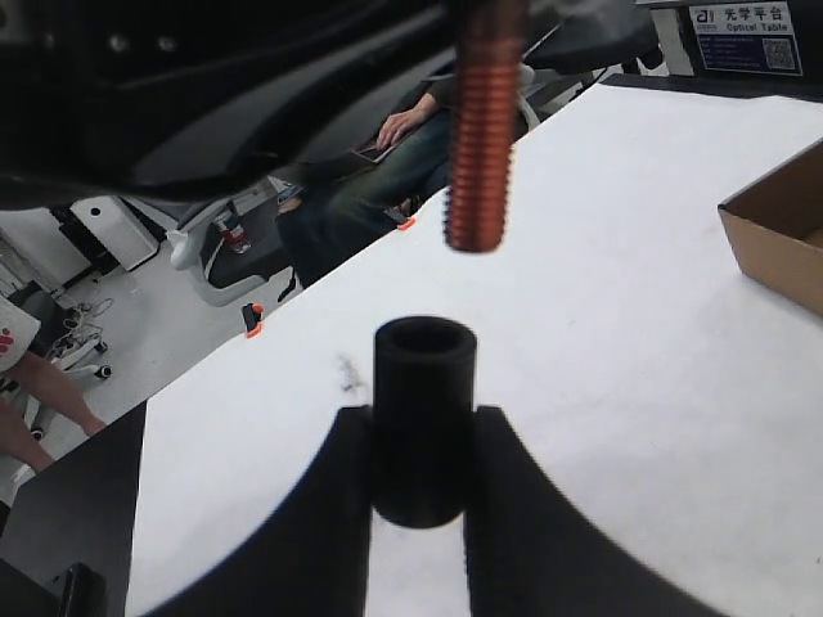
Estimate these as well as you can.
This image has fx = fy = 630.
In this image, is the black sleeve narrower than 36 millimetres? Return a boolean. true
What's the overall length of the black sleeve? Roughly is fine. 36 millimetres
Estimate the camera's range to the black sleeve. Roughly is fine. 101 millimetres
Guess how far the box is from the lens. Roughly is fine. 311 millimetres
